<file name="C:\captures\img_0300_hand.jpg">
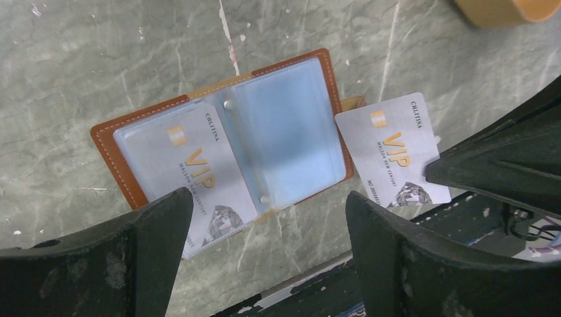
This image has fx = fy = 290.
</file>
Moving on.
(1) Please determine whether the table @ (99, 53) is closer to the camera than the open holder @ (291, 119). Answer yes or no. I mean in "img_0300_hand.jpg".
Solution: Yes.
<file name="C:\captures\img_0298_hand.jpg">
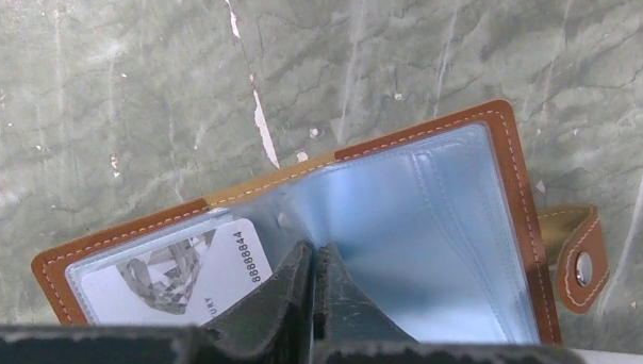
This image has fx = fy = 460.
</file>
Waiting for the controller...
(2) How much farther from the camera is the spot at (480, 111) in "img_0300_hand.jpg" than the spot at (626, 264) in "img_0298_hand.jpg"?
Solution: 123 mm.
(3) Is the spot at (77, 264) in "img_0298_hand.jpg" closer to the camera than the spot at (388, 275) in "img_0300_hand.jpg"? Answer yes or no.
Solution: No.
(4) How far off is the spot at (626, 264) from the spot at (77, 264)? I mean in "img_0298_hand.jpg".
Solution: 188 mm.
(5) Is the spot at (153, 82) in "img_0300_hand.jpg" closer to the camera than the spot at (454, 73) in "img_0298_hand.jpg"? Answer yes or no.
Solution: No.
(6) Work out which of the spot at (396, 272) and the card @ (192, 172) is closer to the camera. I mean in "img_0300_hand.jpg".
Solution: The spot at (396, 272).
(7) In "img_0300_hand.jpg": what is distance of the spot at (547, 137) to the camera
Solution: 137 mm.
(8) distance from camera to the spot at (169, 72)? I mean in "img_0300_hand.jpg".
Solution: 171 mm.
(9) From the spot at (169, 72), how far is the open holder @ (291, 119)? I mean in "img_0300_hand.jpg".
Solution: 82 mm.
